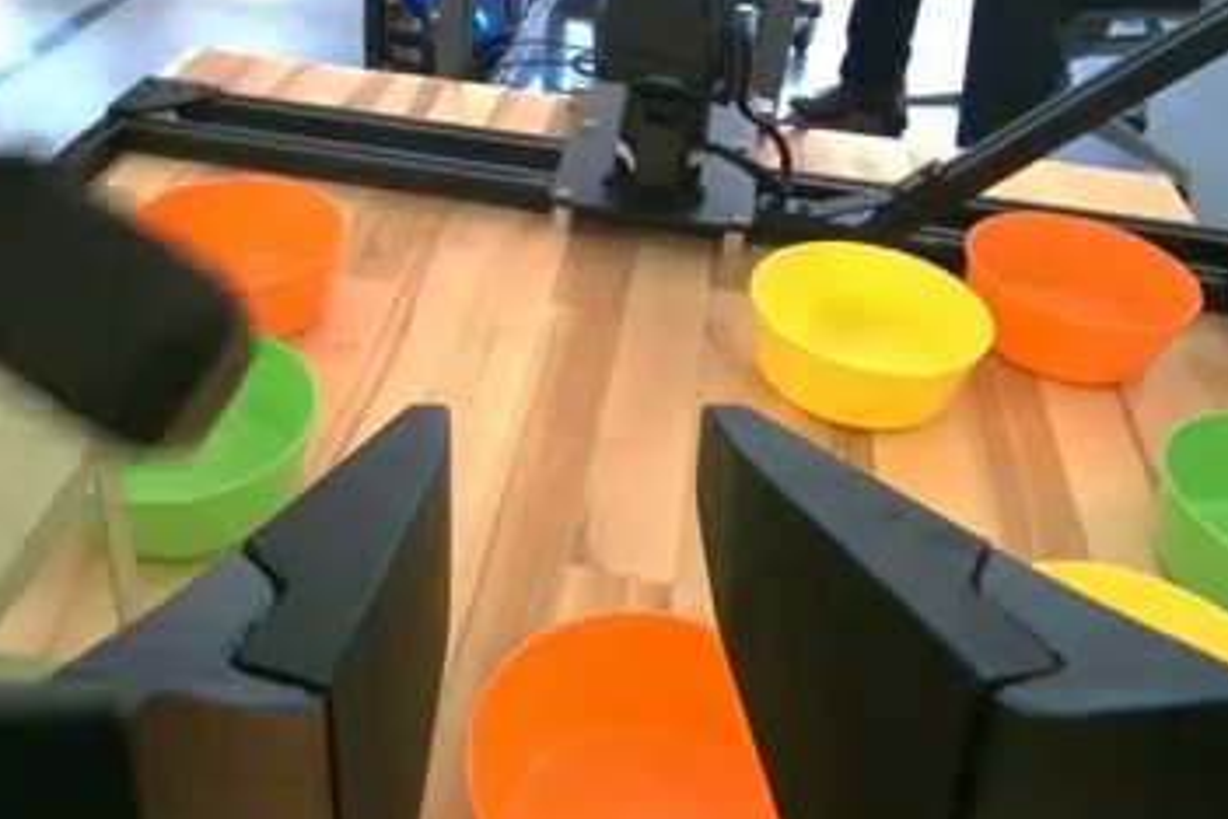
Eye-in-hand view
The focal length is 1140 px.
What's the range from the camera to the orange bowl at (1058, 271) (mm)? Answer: 668
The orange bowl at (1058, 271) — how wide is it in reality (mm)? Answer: 118
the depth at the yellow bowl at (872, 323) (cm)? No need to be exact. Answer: 63
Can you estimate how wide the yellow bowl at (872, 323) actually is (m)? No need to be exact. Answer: 0.12
